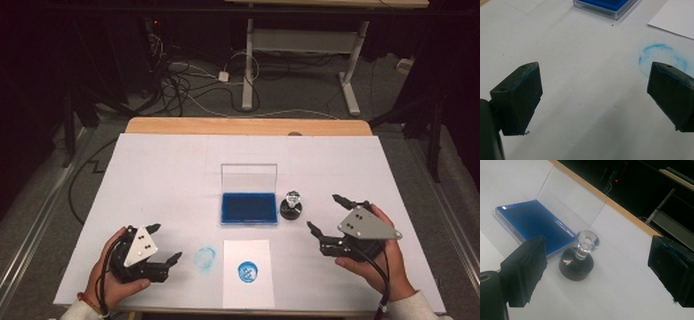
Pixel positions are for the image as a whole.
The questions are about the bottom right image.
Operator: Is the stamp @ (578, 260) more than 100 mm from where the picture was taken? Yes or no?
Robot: Yes
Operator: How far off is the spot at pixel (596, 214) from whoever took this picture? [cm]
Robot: 26.6 cm
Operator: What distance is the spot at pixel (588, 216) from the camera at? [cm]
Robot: 27.3 cm
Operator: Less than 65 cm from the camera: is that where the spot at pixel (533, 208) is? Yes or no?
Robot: Yes
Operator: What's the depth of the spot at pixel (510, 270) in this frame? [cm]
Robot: 6.2 cm
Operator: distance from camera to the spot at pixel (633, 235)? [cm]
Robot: 38.6 cm
